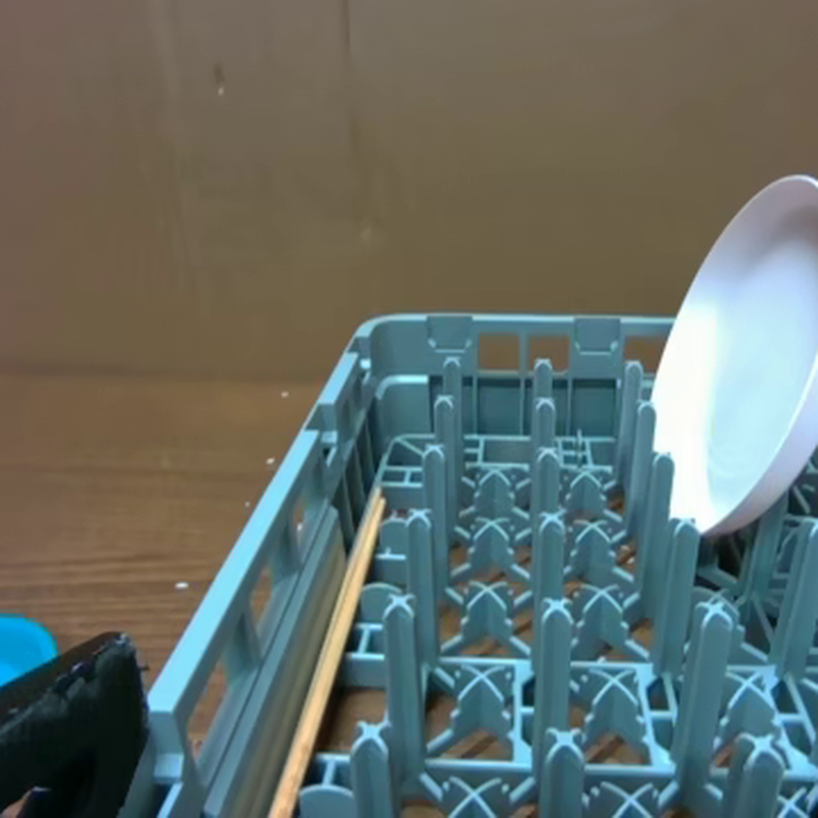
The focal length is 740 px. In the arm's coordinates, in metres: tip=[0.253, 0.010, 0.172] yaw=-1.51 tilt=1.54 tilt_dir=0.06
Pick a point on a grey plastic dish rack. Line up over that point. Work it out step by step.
Grey plastic dish rack: pixel (616, 637)
Going straight down, the gripper lands: below the image
Offset right in the image ≈ 0.061 m
Offset up in the image ≈ 0.202 m
Image right, in the arm's axes = (cos(yaw), sin(yaw)) = (cos(-1.51), sin(-1.51)) = (0.061, -0.998)
Image up, in the arm's axes = (-sin(yaw), cos(yaw)) = (0.998, 0.061)
Move = offset right × image right + offset up × image up = 0.061 × (0.061, -0.998) + 0.202 × (0.998, 0.061) = (0.205, -0.049) m
Target = tip + move = (0.253, 0.010) + (0.205, -0.049) = (0.458, -0.039) m
Distance to move = √(0.205² + (-0.049)²) = 0.211 m
Already lined up (within 0.02 m)? 0.211 ≥ 0.02, so no
